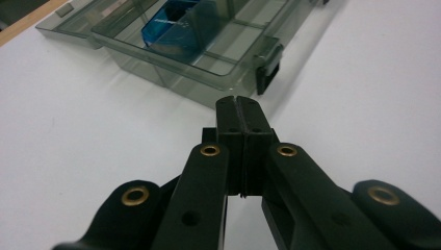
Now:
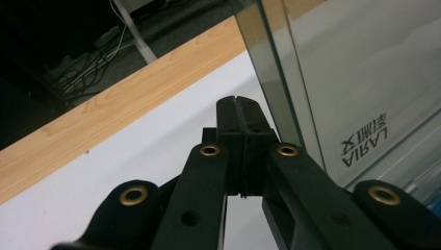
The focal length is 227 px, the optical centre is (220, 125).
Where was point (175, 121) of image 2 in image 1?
[26, 43]
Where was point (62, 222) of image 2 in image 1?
out of view
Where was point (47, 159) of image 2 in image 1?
out of view
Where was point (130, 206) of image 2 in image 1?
on the gripper
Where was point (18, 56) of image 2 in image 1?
out of view
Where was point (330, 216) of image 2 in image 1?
on the gripper
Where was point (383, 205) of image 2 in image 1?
on the gripper
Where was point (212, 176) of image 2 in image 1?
on the gripper
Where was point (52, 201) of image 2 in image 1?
out of view
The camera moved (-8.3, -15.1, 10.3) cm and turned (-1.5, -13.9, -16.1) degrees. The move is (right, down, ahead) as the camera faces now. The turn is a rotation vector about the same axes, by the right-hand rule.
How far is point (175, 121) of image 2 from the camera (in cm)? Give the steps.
Match in image 1: (26, 43)
Lens distortion: small
Corrected for the turn = (26, 43) rotated by (1.5, 13.9, 16.1) degrees = (130, 11)
Disparity in y = 11 - 121 = -110 px
Pixels from centre = 11 - 125 = -114 px
Depth = (focal length * move down - pixels from centre * move ahead) / disparity = (227 * (-15.1) - (-114) * 10.3) / (-110) = (-3427.7 - (-1174.2)) / (-110) = -2253.5 / (-110) = 20.5 cm
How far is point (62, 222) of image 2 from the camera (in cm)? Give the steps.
Match in image 1: out of view, so can't triangulate
Depth by eye: about 16.7 cm
